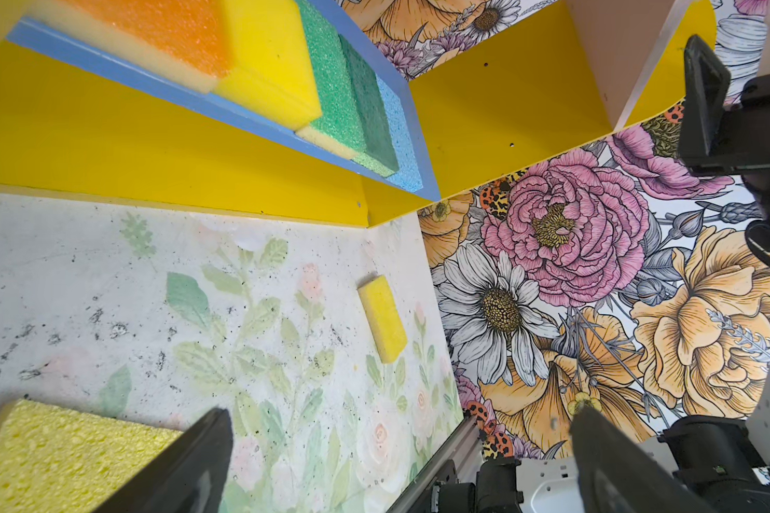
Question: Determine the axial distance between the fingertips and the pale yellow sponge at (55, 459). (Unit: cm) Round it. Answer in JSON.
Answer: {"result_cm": 6}

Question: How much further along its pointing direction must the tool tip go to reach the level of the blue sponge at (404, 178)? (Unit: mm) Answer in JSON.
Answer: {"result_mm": 311}

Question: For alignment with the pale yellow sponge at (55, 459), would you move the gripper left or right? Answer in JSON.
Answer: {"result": "left"}

